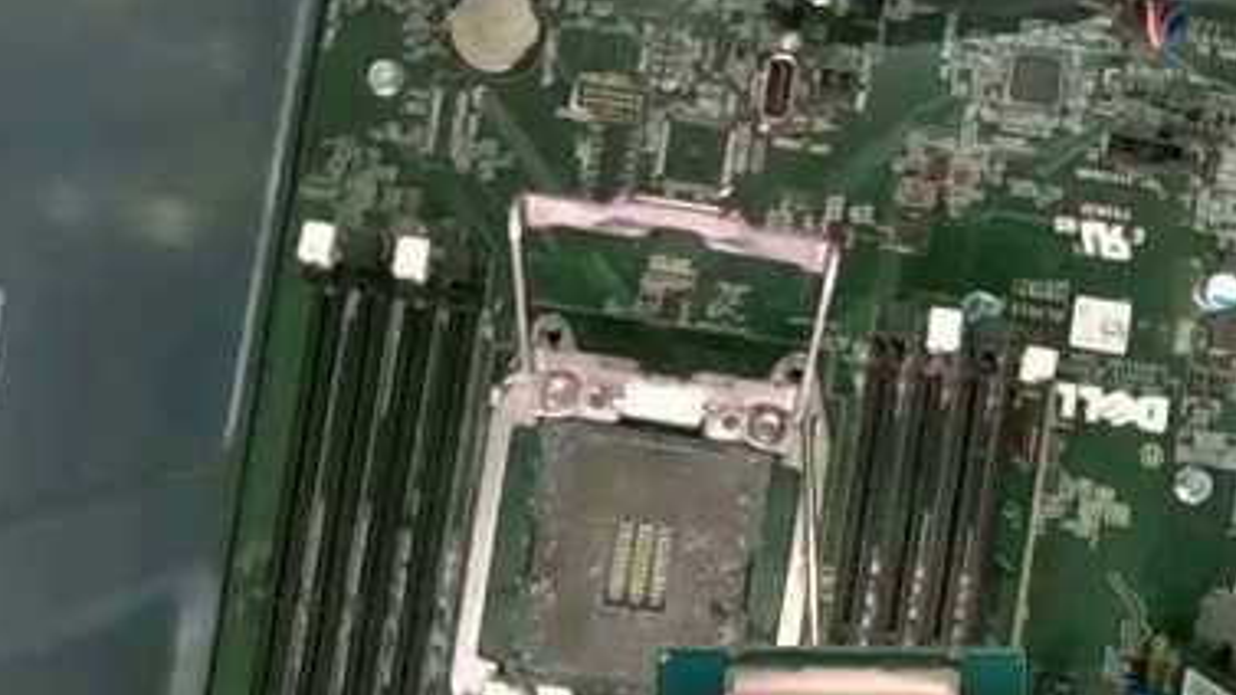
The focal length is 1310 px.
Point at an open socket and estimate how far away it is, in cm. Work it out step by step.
Pixel: (647, 542)
Edge pixels: (481, 481), (822, 502)
Size in pixels = sqrt((822 - 481)**2 + (502 - 481)**2) = 342 px
Real size ~ 7.6 cm
Depth = focal length * real size / size in pixels = 1310 * 7.6 / 342 = 29.1 cm
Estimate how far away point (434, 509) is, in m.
0.288
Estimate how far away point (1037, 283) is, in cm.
29.6
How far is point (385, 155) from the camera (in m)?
0.294
